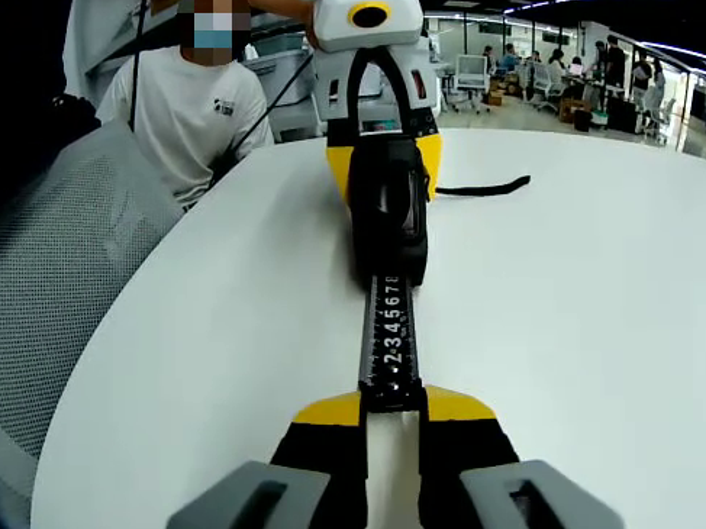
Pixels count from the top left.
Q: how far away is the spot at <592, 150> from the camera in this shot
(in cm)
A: 38.3
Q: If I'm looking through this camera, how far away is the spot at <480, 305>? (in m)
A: 0.175
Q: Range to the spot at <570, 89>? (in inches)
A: 123.6
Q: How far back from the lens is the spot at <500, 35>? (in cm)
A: 400.5
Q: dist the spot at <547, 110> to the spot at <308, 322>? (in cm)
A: 510.9
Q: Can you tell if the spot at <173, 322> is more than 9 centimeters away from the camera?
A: Yes.
